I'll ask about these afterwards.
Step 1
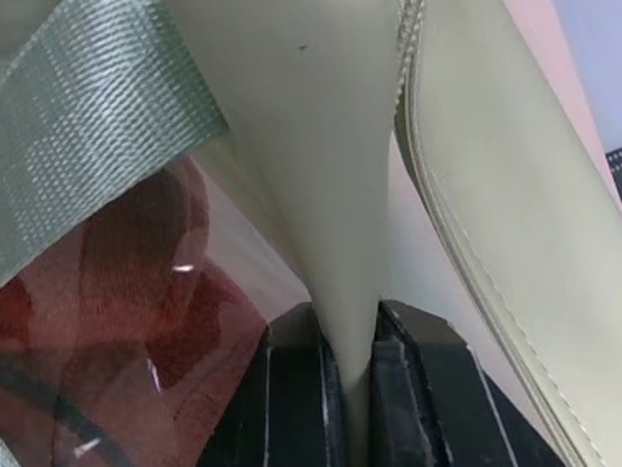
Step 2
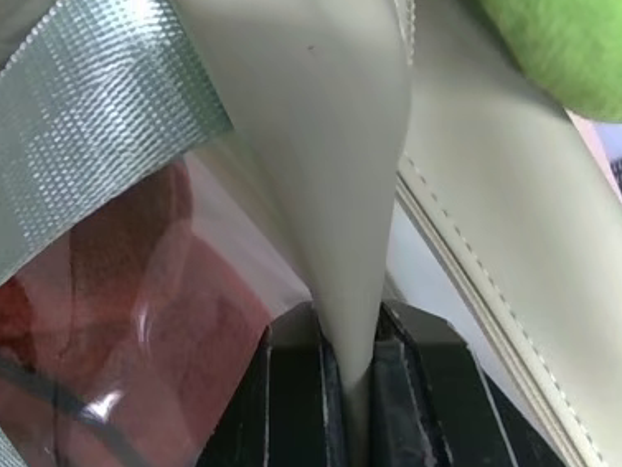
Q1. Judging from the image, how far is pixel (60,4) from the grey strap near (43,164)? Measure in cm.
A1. 1.7 centimeters

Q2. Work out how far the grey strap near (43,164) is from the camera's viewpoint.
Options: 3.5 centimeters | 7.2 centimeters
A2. 7.2 centimeters

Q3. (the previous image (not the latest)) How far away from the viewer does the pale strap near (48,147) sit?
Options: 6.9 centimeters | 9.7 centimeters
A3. 6.9 centimeters

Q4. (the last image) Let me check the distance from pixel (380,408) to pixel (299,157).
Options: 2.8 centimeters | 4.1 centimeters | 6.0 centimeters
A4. 2.8 centimeters

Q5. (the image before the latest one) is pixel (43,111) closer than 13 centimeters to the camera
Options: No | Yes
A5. Yes

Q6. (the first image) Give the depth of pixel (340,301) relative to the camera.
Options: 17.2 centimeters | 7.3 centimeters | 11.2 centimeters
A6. 7.3 centimeters

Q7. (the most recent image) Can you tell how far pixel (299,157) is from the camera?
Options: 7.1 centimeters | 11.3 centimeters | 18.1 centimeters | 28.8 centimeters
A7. 7.1 centimeters

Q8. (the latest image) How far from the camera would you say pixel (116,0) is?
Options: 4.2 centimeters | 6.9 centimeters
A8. 6.9 centimeters

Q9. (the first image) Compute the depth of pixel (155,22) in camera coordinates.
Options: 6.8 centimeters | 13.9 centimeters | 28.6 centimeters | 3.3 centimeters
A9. 6.8 centimeters

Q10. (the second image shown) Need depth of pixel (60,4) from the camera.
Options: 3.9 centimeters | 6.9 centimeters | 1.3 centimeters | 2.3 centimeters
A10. 6.9 centimeters

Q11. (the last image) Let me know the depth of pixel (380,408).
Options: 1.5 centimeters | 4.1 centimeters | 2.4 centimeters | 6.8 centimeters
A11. 6.8 centimeters

